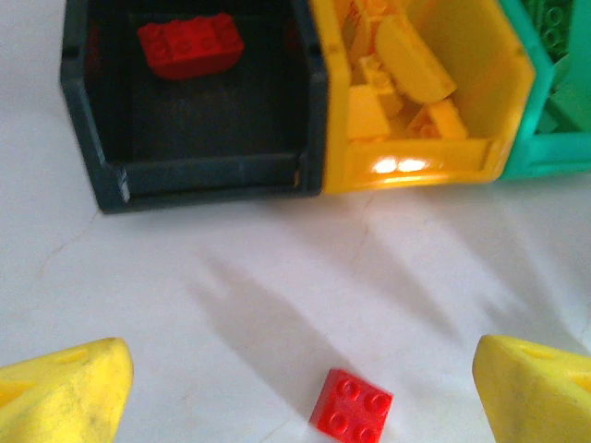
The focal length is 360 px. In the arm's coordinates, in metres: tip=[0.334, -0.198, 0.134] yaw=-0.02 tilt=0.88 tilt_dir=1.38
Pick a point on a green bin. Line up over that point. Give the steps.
Green bin: at (545, 152)
Spot straight below the gripper: (260, 368)
Gap right in the image ≈ 0.173 m
Gap up in the image ≈ 0.124 m
Image right, in the arm's axes = (cos(yaw), sin(yaw)) = (cos(-0.02), sin(-0.02)) = (1.000, -0.020)
Image up, in the arm's axes = (-sin(yaw), cos(yaw)) = (0.020, 1.000)
Move = gap right × image right + gap up × image up = 0.173 × (1.000, -0.020) + 0.124 × (0.020, 1.000) = (0.175, 0.121) m
Target = tip + move = (0.334, -0.198) + (0.175, 0.121) = (0.509, -0.077) m
Distance to move = √(0.175² + 0.121²) = 0.213 m
Lined up before the move (within 0.02 m)? 0.213 ≥ 0.02, so no
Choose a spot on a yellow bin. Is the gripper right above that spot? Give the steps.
Yellow bin: at (416, 166)
Spot straight below the gripper: (260, 368)
Gap right in the image ≈ 0.086 m
Gap up in the image ≈ 0.111 m
Image right, in the arm's axes = (cos(yaw), sin(yaw)) = (cos(-0.02), sin(-0.02)) = (1.000, -0.020)
Image up, in the arm's axes = (-sin(yaw), cos(yaw)) = (0.020, 1.000)
Move = gap right × image right + gap up × image up = 0.086 × (1.000, -0.020) + 0.111 × (0.020, 1.000) = (0.088, 0.109) m
Target = tip + move = (0.334, -0.198) + (0.088, 0.109) = (0.422, -0.089) m
Distance to move = √(0.088² + 0.109²) = 0.140 m
Lined up (within 0.02 m)? 0.140 ≥ 0.02, so no
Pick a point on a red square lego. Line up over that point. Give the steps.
Red square lego: at (351, 405)
Spot straight below the gripper: (260, 368)
Gap right in the image ≈ 0.044 m
Gap up in the image ≈ -0.018 m
Image right, in the arm's axes = (cos(yaw), sin(yaw)) = (cos(-0.02), sin(-0.02)) = (1.000, -0.020)
Image up, in the arm's axes = (-sin(yaw), cos(yaw)) = (0.020, 1.000)
Move = gap right × image right + gap up × image up = 0.044 × (1.000, -0.020) + (-0.018) × (0.020, 1.000) = (0.044, -0.019) m
Target = tip + move = (0.334, -0.198) + (0.044, -0.019) = (0.378, -0.217) m
Distance to move = √(0.044² + (-0.019)²) = 0.048 m
Lined up before the move (within 0.02 m)? 0.048 ≥ 0.02, so no
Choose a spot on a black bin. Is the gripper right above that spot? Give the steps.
Black bin: at (102, 137)
Spot straight below the gripper: (260, 368)
Gap right in the image ≈ -0.084 m
Gap up in the image ≈ 0.100 m
Image right, in the arm's axes = (cos(yaw), sin(yaw)) = (cos(-0.02), sin(-0.02)) = (1.000, -0.020)
Image up, in the arm's axes = (-sin(yaw), cos(yaw)) = (0.020, 1.000)
Move = gap right × image right + gap up × image up = -0.084 × (1.000, -0.020) + 0.100 × (0.020, 1.000) = (-0.082, 0.102) m
Target = tip + move = (0.334, -0.198) + (-0.082, 0.102) = (0.252, -0.096) m
Distance to move = √((-0.082)² + 0.102²) = 0.131 m
Lined up (within 0.02 m)? 0.131 ≥ 0.02, so no
